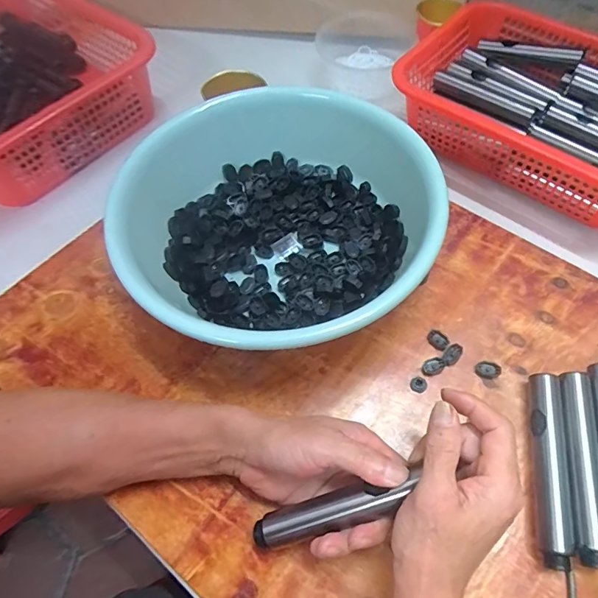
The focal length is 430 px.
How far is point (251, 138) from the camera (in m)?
0.392
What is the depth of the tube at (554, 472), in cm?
36.5
